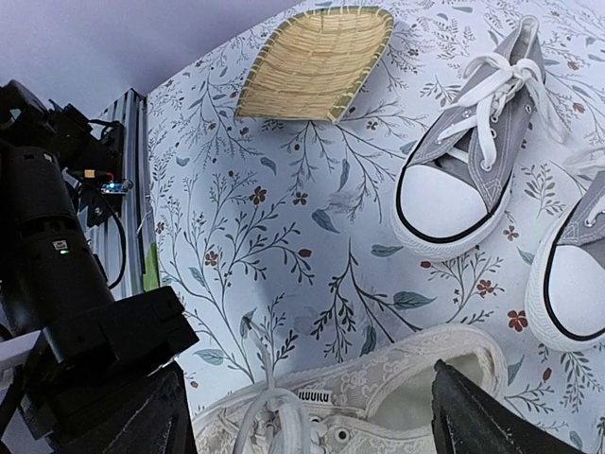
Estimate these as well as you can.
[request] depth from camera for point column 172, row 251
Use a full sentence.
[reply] Relative to the camera, point column 172, row 251 sits at a depth of 32.6 centimetres.
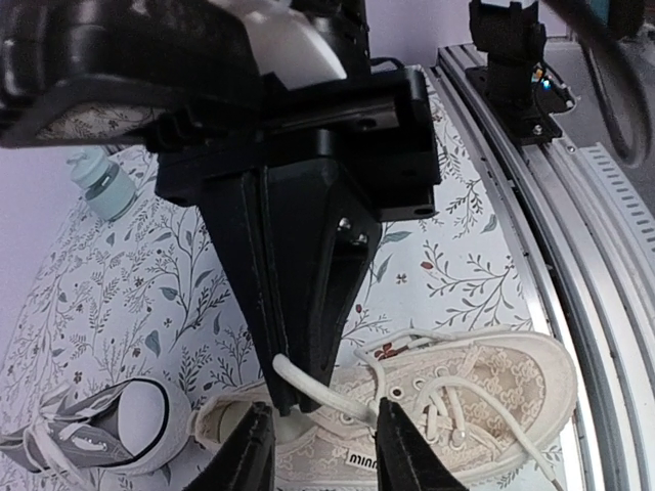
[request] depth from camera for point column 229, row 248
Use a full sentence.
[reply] Relative to the camera, point column 229, row 248 sits at a depth of 10.4 centimetres.
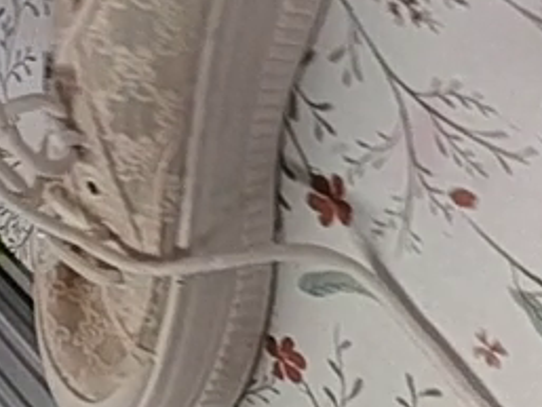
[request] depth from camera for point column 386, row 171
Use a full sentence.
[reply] Relative to the camera, point column 386, row 171 sits at a depth of 21.3 centimetres.
